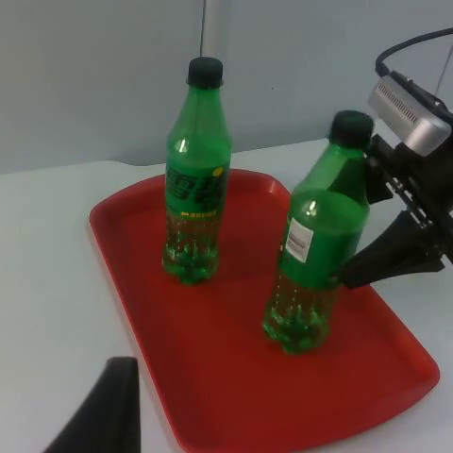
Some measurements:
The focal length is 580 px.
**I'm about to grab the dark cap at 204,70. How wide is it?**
about 2.7 centimeters

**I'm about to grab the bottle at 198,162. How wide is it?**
about 5.7 centimeters

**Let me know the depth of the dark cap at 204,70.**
about 47.8 centimeters

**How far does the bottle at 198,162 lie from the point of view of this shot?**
about 51.8 centimeters

